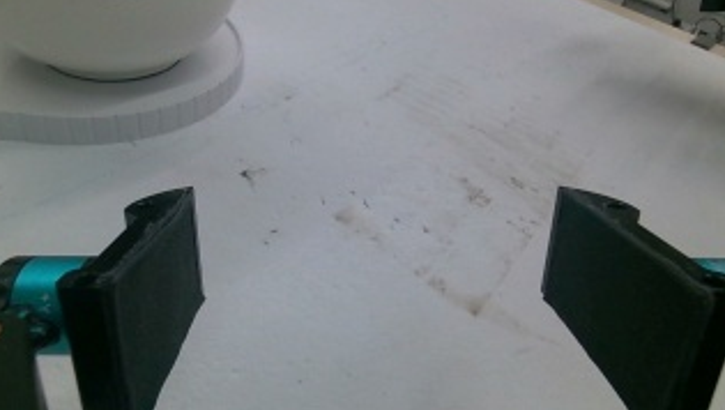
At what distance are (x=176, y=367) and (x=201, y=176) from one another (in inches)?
3.86

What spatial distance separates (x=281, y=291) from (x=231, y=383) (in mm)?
42

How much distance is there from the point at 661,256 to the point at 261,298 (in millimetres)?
140

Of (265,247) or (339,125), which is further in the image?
(339,125)

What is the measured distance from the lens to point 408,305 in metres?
0.202

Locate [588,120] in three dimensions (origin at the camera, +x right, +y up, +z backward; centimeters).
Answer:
(15.7, 5.8, -36.0)

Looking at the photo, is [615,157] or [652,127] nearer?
[615,157]

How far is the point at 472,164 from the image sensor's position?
28.7 cm

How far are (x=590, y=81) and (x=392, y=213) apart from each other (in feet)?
0.863

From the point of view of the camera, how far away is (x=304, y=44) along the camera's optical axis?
0.354 meters

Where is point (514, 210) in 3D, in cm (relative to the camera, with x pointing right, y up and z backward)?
(7.8, -0.3, -26.4)

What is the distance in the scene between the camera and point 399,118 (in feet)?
1.006

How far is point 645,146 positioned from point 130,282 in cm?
36.2

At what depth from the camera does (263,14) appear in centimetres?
37.9

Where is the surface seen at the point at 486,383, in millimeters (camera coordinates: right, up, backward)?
(45, -65, -184)

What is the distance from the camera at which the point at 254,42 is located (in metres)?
0.342

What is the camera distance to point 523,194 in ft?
0.907

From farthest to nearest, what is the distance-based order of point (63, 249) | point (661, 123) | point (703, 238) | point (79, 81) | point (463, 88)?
point (661, 123), point (463, 88), point (703, 238), point (79, 81), point (63, 249)

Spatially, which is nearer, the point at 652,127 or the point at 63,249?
the point at 63,249

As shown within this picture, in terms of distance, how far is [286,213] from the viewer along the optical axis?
0.225 meters

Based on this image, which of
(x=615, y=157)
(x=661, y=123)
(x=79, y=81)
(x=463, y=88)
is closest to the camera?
(x=79, y=81)

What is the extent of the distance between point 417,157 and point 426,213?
4.5cm

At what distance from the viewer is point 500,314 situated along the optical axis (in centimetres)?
20.9
